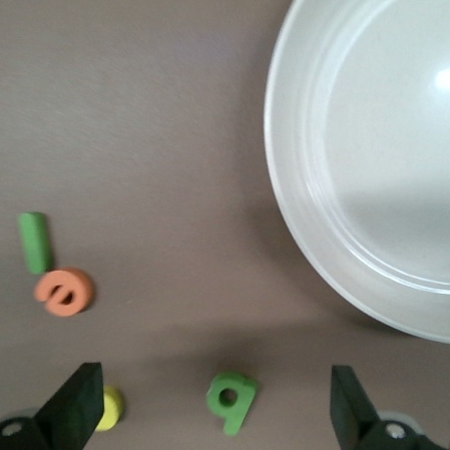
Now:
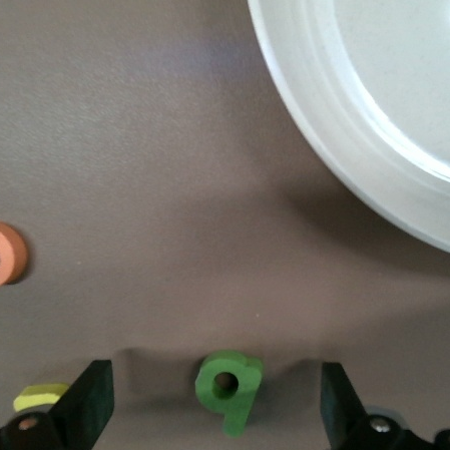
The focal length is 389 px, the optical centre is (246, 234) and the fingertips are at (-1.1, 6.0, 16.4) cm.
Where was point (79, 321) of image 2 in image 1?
[125, 343]
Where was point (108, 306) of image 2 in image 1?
[147, 334]
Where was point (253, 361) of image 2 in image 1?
[250, 381]
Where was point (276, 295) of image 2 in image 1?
[270, 335]
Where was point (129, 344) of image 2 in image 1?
[159, 362]
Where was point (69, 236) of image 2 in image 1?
[124, 282]
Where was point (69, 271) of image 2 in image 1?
[121, 306]
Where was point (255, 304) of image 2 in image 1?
[254, 341]
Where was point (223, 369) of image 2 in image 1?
[227, 386]
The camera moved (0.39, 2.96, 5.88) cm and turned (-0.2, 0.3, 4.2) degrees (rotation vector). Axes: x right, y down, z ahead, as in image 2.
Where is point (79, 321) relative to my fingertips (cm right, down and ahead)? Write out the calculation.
Match in image 1: (125, 343)
Lens distortion: small
Corrected for the turn = (125, 343) rotated by (0.2, -0.3, -4.2) degrees = (131, 350)
Disparity in x = 131 - 79 = 52 px
Pixels from centre = 131 - 246 = -115 px
Depth = (focal length · move right - pixels from centre · move ahead) / disparity = (389 · 0.39 - (-115) · 5.88) / 52 = (151.71 - (-676.2)) / 52 = 827.91 / 52 = 15.9 cm
Right of the camera = (x - centre x) · depth / focal length = (79 - 246) · 15.9 / 389 = -6.8 cm
Down from the camera = (y - centre y) · depth / focal length = (321 - 234) · 15.9 / 389 = 3.6 cm
From the fingertips = (right, down, depth) - fingertips = (-6.8, 3.6, 15.9) - (-1.1, 6.0, 16.4) = (-5.7, -2.4, -0.5) cm
Between the fingers? no
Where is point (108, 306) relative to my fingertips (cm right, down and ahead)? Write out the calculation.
Match in image 1: (147, 334)
Lens distortion: small
Corrected for the turn = (147, 334) rotated by (0.2, -0.3, -4.2) degrees = (152, 340)
Disparity in x = 152 - 108 = 44 px
Pixels from centre = 152 - 246 = -94 px
Depth = (focal length · move right - pixels from centre · move ahead) / disparity = (389 · 0.39 - (-94) · 5.88) / 44 = (151.71 - (-552.72)) / 44 = 704.43 / 44 = 16.0 cm
Right of the camera = (x - centre x) · depth / focal length = (108 - 246) · 16.0 / 389 = -5.7 cm
Down from the camera = (y - centre y) · depth / focal length = (306 - 234) · 16.0 / 389 = 3.0 cm
From the fingertips = (right, down, depth) - fingertips = (-5.7, 3.0, 16.0) - (-1.1, 6.0, 16.4) = (-4.6, -3.0, -0.4) cm
Between the fingers? no
